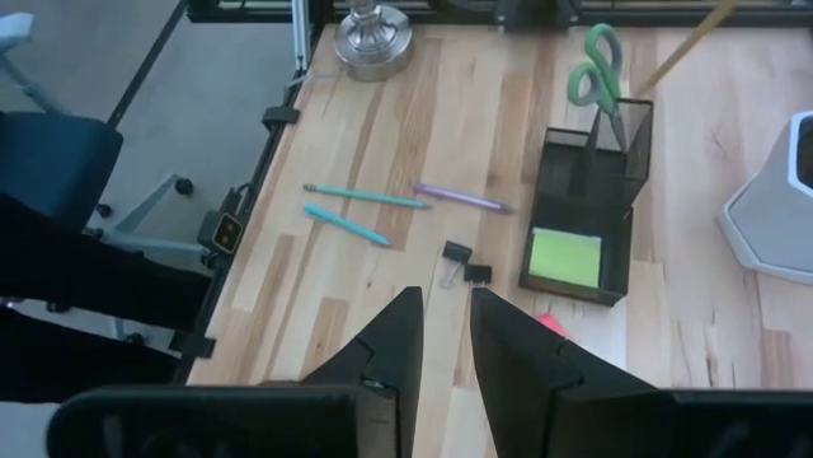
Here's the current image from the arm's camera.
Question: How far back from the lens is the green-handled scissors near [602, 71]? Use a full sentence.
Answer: In this image, the depth of the green-handled scissors near [602, 71] is roughly 409 millimeters.

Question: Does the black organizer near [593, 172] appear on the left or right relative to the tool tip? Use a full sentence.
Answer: Aligning the TCP with the black organizer near [593, 172] requires a shift to the right.

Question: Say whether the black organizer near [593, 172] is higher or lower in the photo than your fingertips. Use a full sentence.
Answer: The black organizer near [593, 172] is higher in the photo.

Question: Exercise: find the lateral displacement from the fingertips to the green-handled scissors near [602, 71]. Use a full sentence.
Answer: The off-center distance of the green-handled scissors near [602, 71] from the gripper centerline is 185 millimeters to the right.

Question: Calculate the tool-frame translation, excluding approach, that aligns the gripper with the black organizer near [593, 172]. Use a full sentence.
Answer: The sideways and vertical offset from the gripper's axis to the black organizer near [593, 172] is 210 millimeters to the right and 49 millimeters down.

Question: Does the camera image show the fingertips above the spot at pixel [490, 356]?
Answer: Yes.

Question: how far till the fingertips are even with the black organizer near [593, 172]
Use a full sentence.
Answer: Depth-wise, along the approach, the black organizer near [593, 172] lies in front of the fingers by 382 millimeters.

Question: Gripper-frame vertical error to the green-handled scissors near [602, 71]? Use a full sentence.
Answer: The up/down move of the end effector in its own frame that lines it up with the green-handled scissors near [602, 71] is 62 millimeters up.

